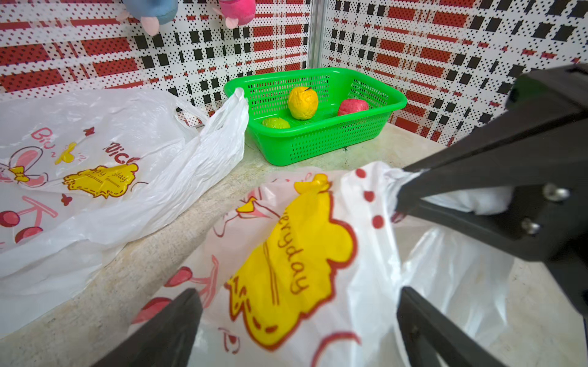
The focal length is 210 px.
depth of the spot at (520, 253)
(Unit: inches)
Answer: ~4.0 inches.
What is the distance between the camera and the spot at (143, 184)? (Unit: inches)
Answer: ~12.6 inches.
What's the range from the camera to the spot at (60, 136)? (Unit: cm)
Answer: ~29.7 centimetres.
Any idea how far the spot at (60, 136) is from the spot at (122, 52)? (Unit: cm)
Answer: ~19.6 centimetres.
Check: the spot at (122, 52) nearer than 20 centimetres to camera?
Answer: No.
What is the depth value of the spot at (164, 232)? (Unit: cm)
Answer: ~30.1 centimetres.
